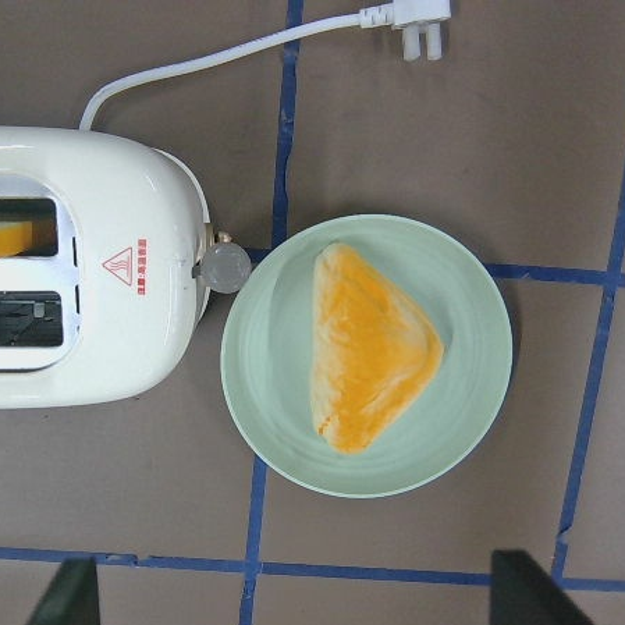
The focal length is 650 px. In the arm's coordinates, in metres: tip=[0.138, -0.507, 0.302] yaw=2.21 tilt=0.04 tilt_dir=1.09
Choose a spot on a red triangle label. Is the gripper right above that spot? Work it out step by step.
Red triangle label: at (120, 265)
Spot straight below the gripper: (255, 360)
Error right in the picture ≈ -0.064 m
Error up in the picture ≈ 0.072 m
Picture right, in the arm's axes = (cos(yaw), sin(yaw)) = (cos(2.21), sin(2.21)) = (-0.597, 0.803)
Picture up, in the arm's axes = (-sin(yaw), cos(yaw)) = (-0.803, -0.597)
Move = error right * picture right + error up * picture up = -0.064 * (-0.597, 0.803) + 0.072 * (-0.803, -0.597) = (-0.020, -0.094) m
Target = tip + move = (0.138, -0.507) + (-0.020, -0.094) = (0.118, -0.601) m
Distance to move = sqrt((-0.020)^2 + (-0.094)^2) = 0.096 m
Lined up (within 0.02 m)? 0.096 >= 0.02, so no
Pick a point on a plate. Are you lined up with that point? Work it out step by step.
Plate: at (269, 341)
Spot straight below the gripper: (255, 360)
Error right in the picture ≈ 0.010 m
Error up in the picture ≈ 0.013 m
Picture right, in the arm's axes = (cos(yaw), sin(yaw)) = (cos(2.21), sin(2.21)) = (-0.597, 0.803)
Picture up, in the arm's axes = (-sin(yaw), cos(yaw)) = (-0.803, -0.597)
Move = error right * picture right + error up * picture up = 0.010 * (-0.597, 0.803) + 0.013 * (-0.803, -0.597) = (-0.016, 0.000) m
Target = tip + move = (0.138, -0.507) + (-0.016, 0.000) = (0.122, -0.507) m
Distance to move = sqrt((-0.016)^2 + 0.000^2) = 0.016 m
Lined up (within 0.02 m)? 0.016 < 0.02, so yes
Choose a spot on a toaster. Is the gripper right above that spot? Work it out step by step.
Toaster: at (86, 319)
Spot straight below the gripper: (255, 360)
Error right in the picture ≈ -0.080 m
Error up in the picture ≈ 0.048 m
Picture right, in the arm's axes = (cos(yaw), sin(yaw)) = (cos(2.21), sin(2.21)) = (-0.597, 0.803)
Picture up, in the arm's axes = (-sin(yaw), cos(yaw)) = (-0.803, -0.597)
Move = error right * picture right + error up * picture up = -0.080 * (-0.597, 0.803) + 0.048 * (-0.803, -0.597) = (0.009, -0.093) m
Target = tip + move = (0.138, -0.507) + (0.009, -0.093) = (0.147, -0.600) m
Distance to move = sqrt(0.009^2 + (-0.093)^2) = 0.093 m
Lined up (within 0.02 m)? 0.093 >= 0.02, so no
